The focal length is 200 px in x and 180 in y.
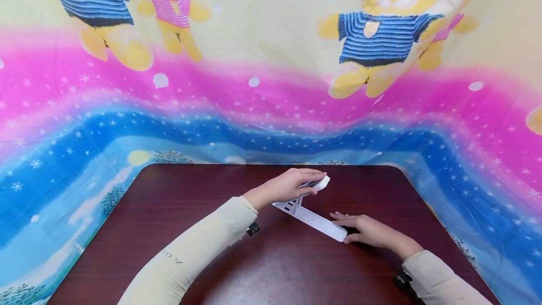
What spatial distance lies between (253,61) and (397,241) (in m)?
0.565

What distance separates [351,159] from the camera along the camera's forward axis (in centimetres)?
78.4

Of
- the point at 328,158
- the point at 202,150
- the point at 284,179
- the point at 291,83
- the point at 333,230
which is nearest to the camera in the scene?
the point at 284,179

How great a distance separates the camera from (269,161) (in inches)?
30.62

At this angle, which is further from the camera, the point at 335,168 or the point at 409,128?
the point at 335,168

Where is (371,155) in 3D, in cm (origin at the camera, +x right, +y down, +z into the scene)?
(39.3, 1.1, 75.5)

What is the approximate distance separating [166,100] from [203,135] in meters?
0.165

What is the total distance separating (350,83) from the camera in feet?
1.538

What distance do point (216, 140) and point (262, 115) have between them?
0.214 meters

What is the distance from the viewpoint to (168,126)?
607 mm

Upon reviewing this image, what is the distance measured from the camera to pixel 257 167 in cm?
80.2

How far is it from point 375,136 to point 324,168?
0.231 metres

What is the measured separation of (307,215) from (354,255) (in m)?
0.165

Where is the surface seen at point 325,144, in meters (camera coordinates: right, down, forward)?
(0.197, -0.031, 0.676)

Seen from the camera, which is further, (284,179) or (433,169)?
(433,169)

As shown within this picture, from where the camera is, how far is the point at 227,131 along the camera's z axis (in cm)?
66.0

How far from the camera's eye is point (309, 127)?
23.28 inches

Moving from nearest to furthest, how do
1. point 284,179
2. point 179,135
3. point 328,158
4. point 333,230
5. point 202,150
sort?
1. point 284,179
2. point 333,230
3. point 179,135
4. point 202,150
5. point 328,158

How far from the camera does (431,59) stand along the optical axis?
0.507 metres

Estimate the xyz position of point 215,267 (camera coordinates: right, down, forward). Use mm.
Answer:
(-128, 311, 485)

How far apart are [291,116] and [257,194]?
0.276 m

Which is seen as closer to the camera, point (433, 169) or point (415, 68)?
point (415, 68)

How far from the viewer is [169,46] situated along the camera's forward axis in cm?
47.7
